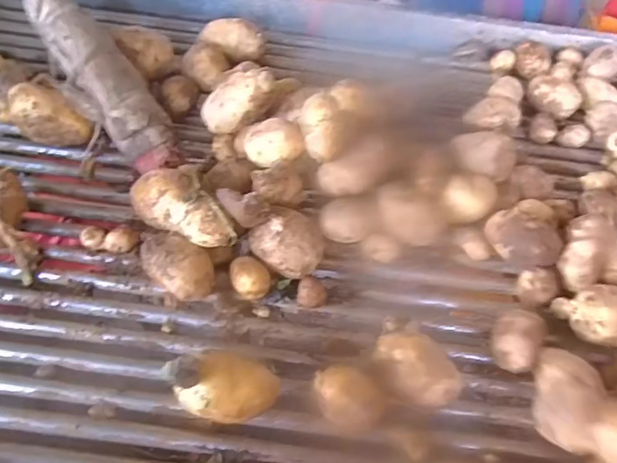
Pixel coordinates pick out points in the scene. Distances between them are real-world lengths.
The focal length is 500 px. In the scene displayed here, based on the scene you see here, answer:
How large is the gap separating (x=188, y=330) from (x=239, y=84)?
0.30 meters

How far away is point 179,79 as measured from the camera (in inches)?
27.43

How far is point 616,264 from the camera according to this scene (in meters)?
0.54

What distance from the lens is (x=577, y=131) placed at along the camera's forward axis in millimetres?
706

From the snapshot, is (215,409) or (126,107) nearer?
(215,409)

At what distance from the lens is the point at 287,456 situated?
0.44 metres

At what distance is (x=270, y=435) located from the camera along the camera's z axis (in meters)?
0.45

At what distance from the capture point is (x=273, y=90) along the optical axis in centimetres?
61.9

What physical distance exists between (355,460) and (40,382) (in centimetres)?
30.5

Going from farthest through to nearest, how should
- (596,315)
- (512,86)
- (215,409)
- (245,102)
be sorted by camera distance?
(512,86)
(245,102)
(596,315)
(215,409)

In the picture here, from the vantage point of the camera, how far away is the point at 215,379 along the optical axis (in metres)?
0.42

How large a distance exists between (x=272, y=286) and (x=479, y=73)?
1.666ft

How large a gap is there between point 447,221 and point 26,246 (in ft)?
1.52

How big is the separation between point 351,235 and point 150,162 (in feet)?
0.87

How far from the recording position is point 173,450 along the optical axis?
434 millimetres

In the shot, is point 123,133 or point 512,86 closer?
point 123,133

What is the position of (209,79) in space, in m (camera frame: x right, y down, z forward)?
(-0.137, -0.207, 0.711)

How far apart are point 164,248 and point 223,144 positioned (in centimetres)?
18.5

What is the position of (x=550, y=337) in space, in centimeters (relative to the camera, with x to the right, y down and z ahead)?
(27.3, 12.1, 55.6)

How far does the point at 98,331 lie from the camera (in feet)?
1.65

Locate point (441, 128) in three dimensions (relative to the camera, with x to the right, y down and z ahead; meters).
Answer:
(0.189, -0.144, 0.720)

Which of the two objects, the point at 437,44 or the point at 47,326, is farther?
the point at 437,44

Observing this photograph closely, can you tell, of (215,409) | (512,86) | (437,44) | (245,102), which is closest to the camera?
(215,409)
